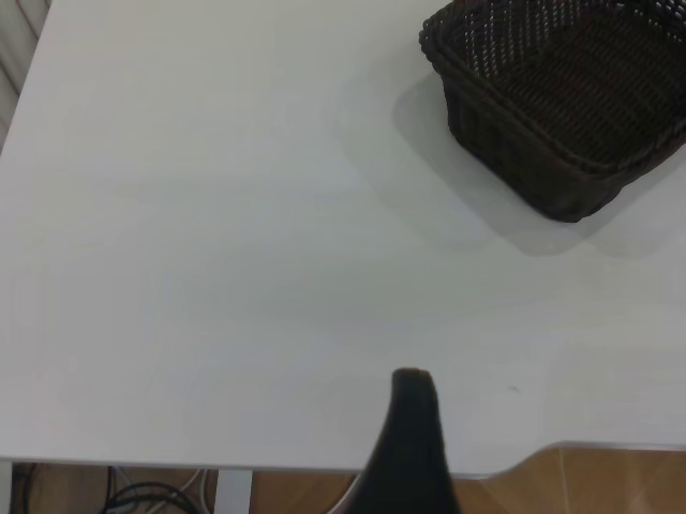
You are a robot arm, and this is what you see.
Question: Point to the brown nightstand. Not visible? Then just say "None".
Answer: None

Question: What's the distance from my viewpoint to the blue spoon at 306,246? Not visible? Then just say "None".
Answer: None

Question: How far off is pixel 159,174 from whoever took this picture?
Answer: About 0.549 m

